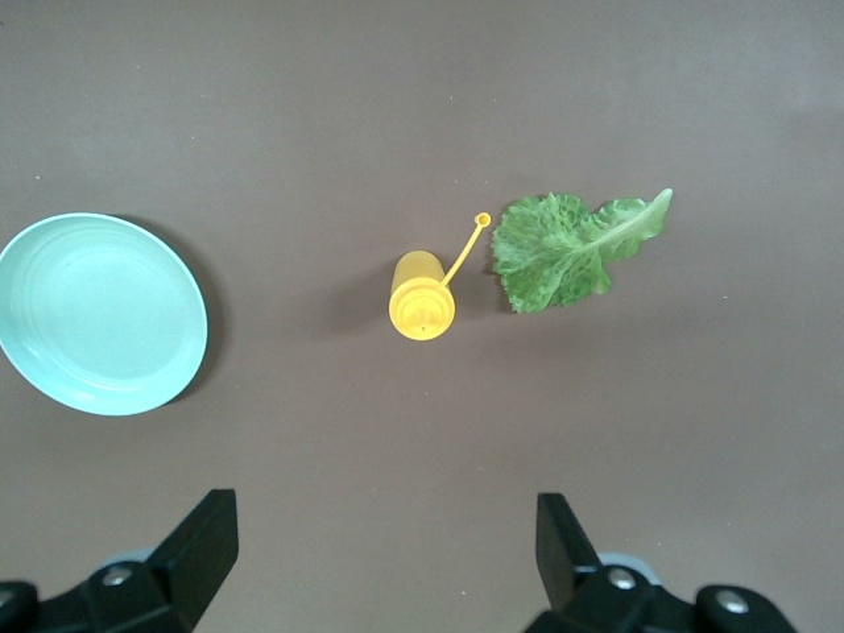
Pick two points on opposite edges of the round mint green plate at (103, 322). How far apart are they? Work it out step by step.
Physical size ≈ 19.9 cm
Opposite edges: (103, 215), (103, 414)
Size in the image = 414 - 215 = 199 px
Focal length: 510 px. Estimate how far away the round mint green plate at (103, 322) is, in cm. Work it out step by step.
Depth = focal length · physical size / size in the image = 510 · 19.9 / 199 = 51.0 cm
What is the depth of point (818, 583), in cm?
63.2
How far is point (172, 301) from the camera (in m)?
0.494
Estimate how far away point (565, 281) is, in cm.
50.6
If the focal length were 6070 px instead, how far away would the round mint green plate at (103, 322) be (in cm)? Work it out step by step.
Depth = focal length · physical size / size in the image = 6070 · 19.9 / 199 = 607.0 cm
